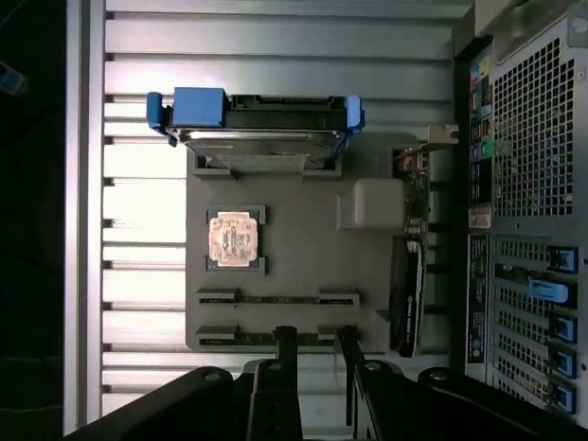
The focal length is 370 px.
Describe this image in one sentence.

A robot gripper hovers over a grey plate holding computer parts, including a processor and circuit boards, with a computer case to the right.

which one closer to camera, the square silver processor @ [233, 240] or the point @ [256, 135]?

the point @ [256, 135]

the surface at [104, 271] or the point @ [409, 287] nearer to camera

the point @ [409, 287]

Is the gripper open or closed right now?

Open, with a gap between the fingers

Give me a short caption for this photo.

Computer parts laid out on a grey fixture beside a PC chassis.

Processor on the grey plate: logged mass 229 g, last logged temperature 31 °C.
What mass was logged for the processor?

The logged mass is 229 g.

Q: distance between the point @ [256, 135] and the point @ [409, 287]? Roughly is fine.

roughly 16 cm

closest to cam between the surface at [264, 72] and the surface at [324, 136]?

the surface at [324, 136]

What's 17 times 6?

102

